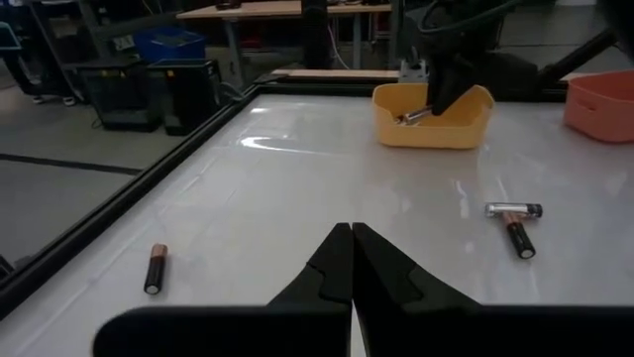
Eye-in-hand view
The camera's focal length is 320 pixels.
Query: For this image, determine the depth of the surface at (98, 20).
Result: The surface at (98, 20) lies at roughly 3.028 m from the camera.
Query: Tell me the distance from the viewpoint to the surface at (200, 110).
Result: From the viewpoint of this photo, the surface at (200, 110) is 2.434 m away.
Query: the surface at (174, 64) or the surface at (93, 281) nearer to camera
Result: Comparing the surface at (174, 64) with the surface at (93, 281), the nearer to the camera is the surface at (93, 281).
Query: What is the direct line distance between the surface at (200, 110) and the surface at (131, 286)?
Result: A string stretched from the surface at (200, 110) to the surface at (131, 286) would measure 2.364 m.
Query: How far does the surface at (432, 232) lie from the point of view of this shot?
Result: The surface at (432, 232) lies at roughly 0.309 m from the camera.
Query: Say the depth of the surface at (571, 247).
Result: Looking through the camera, the surface at (571, 247) is about 0.282 m away.
